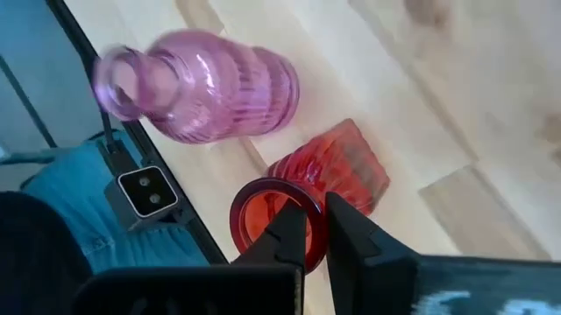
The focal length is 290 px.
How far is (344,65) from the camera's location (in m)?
0.20

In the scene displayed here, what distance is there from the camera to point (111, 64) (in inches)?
4.57

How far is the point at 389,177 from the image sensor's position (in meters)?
0.20

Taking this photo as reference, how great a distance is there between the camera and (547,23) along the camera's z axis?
156 millimetres

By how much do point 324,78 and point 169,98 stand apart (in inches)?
4.71

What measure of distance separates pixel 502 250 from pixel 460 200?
0.04m

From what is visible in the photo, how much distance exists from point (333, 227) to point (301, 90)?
153 mm

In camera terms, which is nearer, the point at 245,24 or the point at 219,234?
the point at 245,24

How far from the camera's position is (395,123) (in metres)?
0.20

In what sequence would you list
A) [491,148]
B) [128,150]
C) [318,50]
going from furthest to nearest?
[128,150] → [318,50] → [491,148]

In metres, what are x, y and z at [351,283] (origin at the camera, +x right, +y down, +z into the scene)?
(0.015, 0.028, 0.063)

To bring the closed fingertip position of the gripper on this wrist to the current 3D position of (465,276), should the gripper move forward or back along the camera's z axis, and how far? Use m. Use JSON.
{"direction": "back", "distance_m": 0.074}

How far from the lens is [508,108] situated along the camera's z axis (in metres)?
0.17

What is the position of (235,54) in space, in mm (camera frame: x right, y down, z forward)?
(-28, -57, 155)

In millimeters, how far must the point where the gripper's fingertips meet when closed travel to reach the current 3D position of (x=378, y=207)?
119

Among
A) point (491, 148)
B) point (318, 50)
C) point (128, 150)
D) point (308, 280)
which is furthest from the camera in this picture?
point (128, 150)

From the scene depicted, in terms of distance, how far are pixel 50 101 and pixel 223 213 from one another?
1.73m

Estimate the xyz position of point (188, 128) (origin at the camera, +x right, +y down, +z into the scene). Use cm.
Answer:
(-4.8, -1.5, 14.1)

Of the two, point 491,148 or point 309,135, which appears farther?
point 309,135

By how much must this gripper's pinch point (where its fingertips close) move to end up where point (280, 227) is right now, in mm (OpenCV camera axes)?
(-12, 0, -32)

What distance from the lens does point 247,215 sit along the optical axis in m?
0.11

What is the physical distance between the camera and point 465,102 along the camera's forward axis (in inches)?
6.98

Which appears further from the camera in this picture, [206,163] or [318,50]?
[206,163]

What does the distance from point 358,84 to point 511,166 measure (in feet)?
0.35

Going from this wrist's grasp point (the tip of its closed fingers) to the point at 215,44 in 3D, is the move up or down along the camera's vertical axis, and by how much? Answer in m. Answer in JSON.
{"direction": "up", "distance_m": 0.077}

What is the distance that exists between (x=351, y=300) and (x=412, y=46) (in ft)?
0.56

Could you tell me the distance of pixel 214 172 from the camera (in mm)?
265
